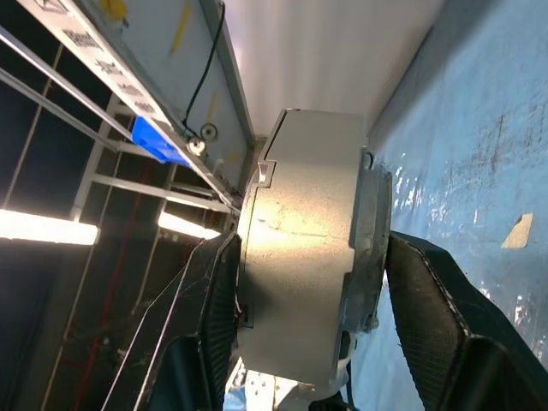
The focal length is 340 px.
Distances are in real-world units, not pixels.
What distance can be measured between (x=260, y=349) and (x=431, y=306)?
0.047 meters

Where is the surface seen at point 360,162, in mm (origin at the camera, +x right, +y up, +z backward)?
(26, 13, -97)

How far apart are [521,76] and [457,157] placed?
111mm

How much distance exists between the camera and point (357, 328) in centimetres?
9.3

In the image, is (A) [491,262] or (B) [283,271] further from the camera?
(A) [491,262]

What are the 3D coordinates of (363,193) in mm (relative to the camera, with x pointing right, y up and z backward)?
(26, 4, -94)

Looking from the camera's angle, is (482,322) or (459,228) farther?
(459,228)

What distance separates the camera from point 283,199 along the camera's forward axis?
9.2 centimetres

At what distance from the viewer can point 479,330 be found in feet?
0.199

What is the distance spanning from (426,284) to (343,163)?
3.8 centimetres

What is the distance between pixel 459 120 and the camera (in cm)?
41.9

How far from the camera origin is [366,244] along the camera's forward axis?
8.8 centimetres

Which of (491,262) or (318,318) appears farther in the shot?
(491,262)

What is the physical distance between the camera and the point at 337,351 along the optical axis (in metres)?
0.087

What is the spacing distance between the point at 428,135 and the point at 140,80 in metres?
0.422

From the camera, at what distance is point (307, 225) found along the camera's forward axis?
87 millimetres

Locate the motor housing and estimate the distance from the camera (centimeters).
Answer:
(300, 258), 8.5 centimeters

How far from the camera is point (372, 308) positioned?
0.092 metres
